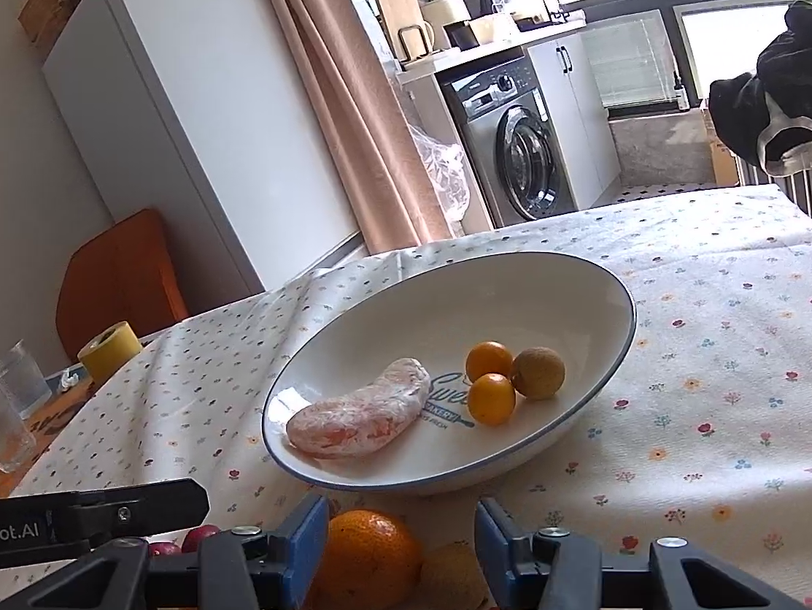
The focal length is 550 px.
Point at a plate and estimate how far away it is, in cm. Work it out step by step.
Location: (567, 304)
Endpoints: (266, 443), (634, 312)
Apparent size = √((634 - 266)² + (443 - 312)²) = 391 px
Actual size ≈ 19.3 cm
Distance from the camera = focal length · actual size / apparent size = 550 · 19.3 / 391 = 27.1 cm
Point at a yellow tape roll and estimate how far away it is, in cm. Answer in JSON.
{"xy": [117, 344], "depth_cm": 60.0}
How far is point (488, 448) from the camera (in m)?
0.253
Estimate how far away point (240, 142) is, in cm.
104.1
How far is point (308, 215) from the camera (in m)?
1.192
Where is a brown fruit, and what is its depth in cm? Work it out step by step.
Location: (538, 370)
Endpoints: (513, 373), (565, 373)
Apparent size = 565 - 513 = 52 px
Actual size ≈ 2.5 cm
Distance from the camera = focal length · actual size / apparent size = 550 · 2.5 / 52 = 26.4 cm
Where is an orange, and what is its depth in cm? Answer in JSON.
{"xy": [373, 558], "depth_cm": 18.9}
